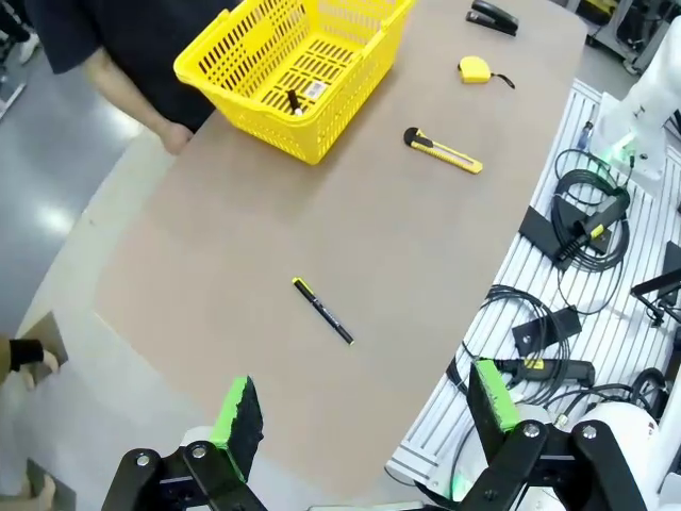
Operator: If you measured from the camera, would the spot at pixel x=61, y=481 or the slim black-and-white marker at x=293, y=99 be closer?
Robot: the slim black-and-white marker at x=293, y=99
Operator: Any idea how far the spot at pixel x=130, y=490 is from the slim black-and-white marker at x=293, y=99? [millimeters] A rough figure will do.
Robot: 683 mm
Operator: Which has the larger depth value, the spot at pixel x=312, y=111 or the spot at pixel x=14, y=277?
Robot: the spot at pixel x=14, y=277
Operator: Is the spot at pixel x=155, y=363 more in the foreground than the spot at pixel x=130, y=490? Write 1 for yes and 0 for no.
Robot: 0
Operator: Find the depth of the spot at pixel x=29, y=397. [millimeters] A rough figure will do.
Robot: 1440 mm
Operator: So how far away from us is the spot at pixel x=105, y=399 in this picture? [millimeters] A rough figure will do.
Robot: 1414 mm
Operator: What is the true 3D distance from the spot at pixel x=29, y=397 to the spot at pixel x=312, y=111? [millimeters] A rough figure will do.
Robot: 2072 mm
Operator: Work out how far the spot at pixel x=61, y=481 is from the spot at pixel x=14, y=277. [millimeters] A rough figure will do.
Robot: 1150 mm
